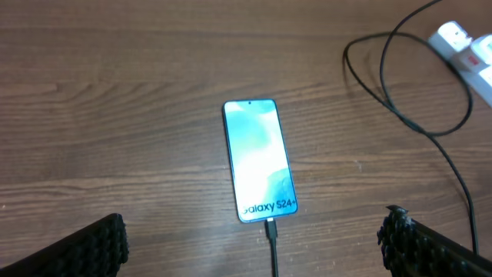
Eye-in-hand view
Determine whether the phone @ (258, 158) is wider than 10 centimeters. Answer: Nope
